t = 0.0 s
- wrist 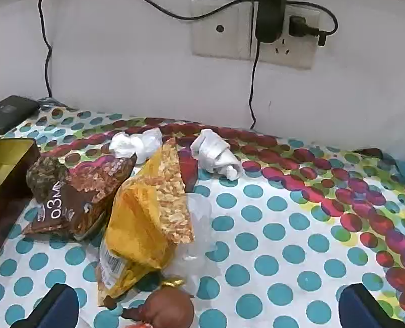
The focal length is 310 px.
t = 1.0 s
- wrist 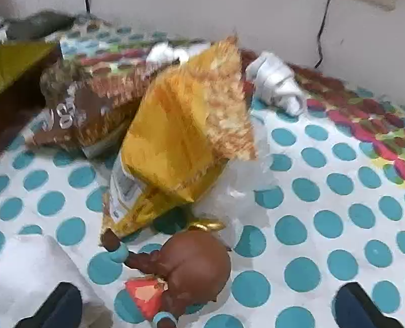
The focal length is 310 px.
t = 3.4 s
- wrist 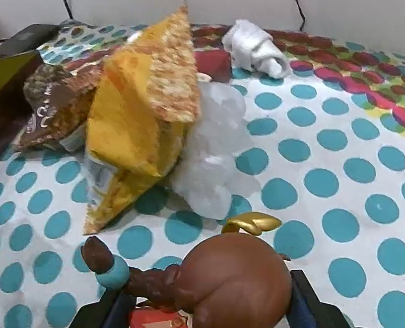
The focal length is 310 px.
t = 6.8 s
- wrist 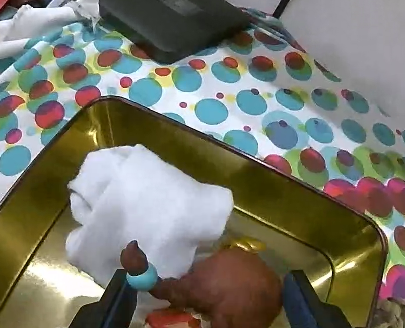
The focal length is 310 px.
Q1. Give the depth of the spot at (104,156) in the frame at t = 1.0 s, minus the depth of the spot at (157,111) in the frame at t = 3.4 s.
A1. 134 mm

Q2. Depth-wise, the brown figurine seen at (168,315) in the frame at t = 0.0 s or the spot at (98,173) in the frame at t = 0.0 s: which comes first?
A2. the brown figurine seen at (168,315) in the frame at t = 0.0 s

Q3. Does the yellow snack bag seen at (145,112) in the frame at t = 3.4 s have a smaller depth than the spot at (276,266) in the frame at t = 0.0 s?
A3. yes

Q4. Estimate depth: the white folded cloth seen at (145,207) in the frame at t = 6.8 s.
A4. 114 mm

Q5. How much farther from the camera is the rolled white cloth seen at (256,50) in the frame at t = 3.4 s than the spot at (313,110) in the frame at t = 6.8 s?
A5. 38 mm

